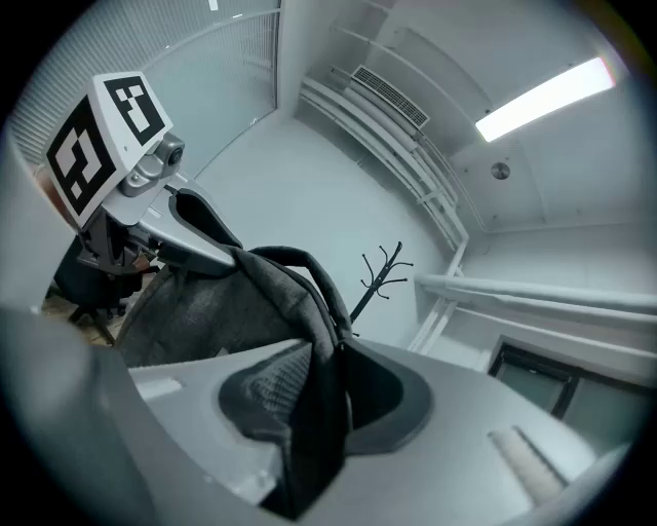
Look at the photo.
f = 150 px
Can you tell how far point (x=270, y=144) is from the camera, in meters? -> 1.555 m
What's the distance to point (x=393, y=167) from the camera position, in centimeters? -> 163.9 cm
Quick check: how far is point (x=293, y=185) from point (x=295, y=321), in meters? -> 1.830 m
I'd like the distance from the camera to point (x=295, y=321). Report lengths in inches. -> 4.2 in
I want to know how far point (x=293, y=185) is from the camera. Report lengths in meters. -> 1.641 m
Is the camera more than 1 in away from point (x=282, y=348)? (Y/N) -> Y
